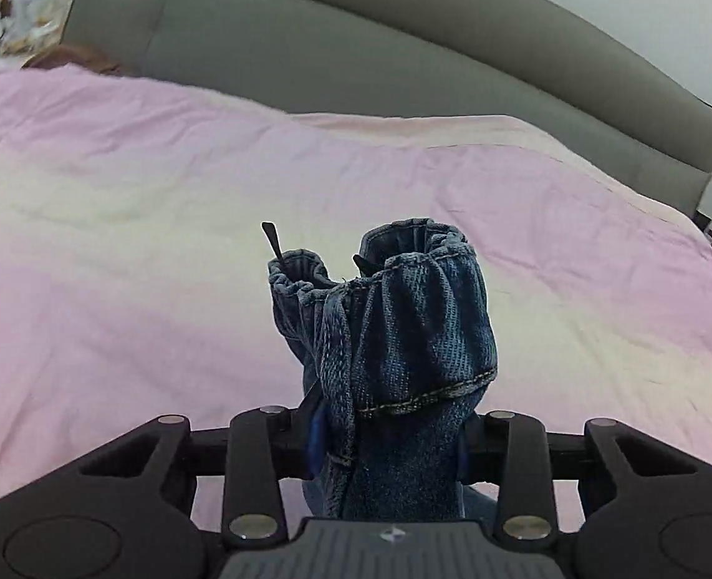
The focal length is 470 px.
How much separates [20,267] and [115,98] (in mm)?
434

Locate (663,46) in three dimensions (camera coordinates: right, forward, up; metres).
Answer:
(0.945, 1.047, 0.761)

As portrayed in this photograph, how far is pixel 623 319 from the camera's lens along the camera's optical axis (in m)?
0.749

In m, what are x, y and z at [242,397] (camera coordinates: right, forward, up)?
(-0.106, 0.409, -0.100)

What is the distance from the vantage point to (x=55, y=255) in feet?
1.487

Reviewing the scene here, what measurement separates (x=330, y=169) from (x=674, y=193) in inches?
42.34

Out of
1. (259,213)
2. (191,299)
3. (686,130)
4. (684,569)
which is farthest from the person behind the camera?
(686,130)

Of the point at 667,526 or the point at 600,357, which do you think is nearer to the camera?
the point at 667,526

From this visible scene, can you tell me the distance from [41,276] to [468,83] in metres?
1.014

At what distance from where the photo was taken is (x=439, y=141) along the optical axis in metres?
0.965

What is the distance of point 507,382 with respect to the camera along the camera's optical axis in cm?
54.7

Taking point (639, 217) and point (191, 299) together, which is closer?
point (191, 299)

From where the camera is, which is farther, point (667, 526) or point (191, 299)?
point (191, 299)

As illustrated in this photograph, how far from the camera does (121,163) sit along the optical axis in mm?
618

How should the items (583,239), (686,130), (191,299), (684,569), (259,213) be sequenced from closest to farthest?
(684,569), (191,299), (259,213), (583,239), (686,130)

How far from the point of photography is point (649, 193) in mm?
1125

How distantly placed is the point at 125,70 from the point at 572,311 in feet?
4.013

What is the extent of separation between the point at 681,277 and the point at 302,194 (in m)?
0.859

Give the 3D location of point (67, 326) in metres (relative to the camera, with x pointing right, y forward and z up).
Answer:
(-0.289, 0.392, -0.039)

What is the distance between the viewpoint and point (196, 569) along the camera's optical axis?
5.1cm

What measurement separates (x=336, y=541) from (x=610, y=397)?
65.6cm

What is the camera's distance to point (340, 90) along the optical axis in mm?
1037

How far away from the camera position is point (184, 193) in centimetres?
62.0
